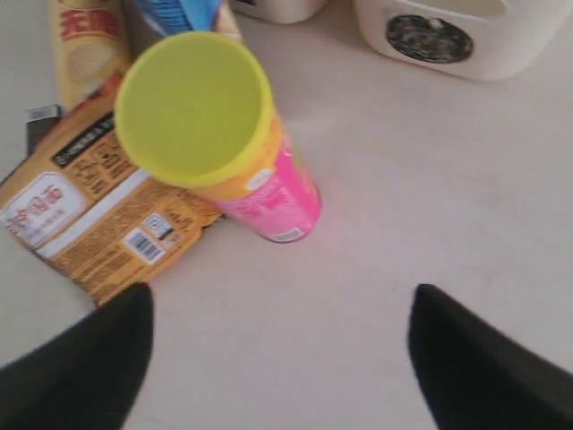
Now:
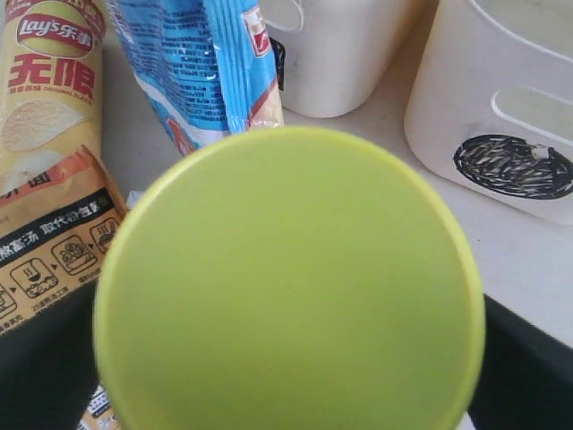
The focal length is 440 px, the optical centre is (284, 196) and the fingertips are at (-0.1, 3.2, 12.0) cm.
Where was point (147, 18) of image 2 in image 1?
out of view
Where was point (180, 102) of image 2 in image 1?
[166, 29]
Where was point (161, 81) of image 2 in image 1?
[154, 16]
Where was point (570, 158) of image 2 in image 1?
[455, 23]
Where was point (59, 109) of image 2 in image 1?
[98, 48]
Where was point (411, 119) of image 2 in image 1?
[357, 13]
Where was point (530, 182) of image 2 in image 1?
[443, 49]
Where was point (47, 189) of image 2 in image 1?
[100, 100]
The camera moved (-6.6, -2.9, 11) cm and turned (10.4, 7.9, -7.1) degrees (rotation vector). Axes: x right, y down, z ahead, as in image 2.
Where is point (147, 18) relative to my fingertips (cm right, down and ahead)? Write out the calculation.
Match in image 1: out of view, so can't triangulate
Depth ≈ 20.1 cm
Right of the camera = (x − centre x) × depth / focal length = (147 − 284) × 20.1 / 440 = -6.3 cm
Down from the camera = (y − centre y) × depth / focal length = (18 − 196) × 20.1 / 440 = -8.1 cm
From the fingertips = (right, down, depth) − fingertips = (-6.3, -8.1, 20.1) − (-0.1, 3.2, 12.0) = (-6.2, -11.3, 8.1) cm
Between the fingers? no
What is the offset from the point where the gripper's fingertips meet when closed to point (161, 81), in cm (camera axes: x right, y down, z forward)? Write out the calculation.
Match in image 1: (154, 16)
Lens distortion: small
With the camera's turn undone = (154, 16) rotated by (-10.4, -7.9, 7.1) degrees = (114, 80)
Shift in x = 114 − 161 = -47 px
Pixels from centre = 114 − 284 = -170 px
Depth = (focal length × move right − pixels from centre × move ahead) / shift = (440 × (-6.6) − (-170) × 11) / (-47) = (-2904 − (-1870)) / (-47) = -1034 / (-47) = 22.0 cm
Right of the camera = (x − centre x) × depth / focal length = (161 − 284) × 22.0 / 440 = -6.2 cm
Down from the camera = (y − centre y) × depth / focal length = (81 − 196) × 22.0 / 440 = -5.8 cm
From the fingertips = (right, down, depth) − fingertips = (-6.2, -5.8, 22.0) − (-0.1, 3.2, 12.0) = (-6.1, -9.0, 10.0) cm
Between the fingers? no
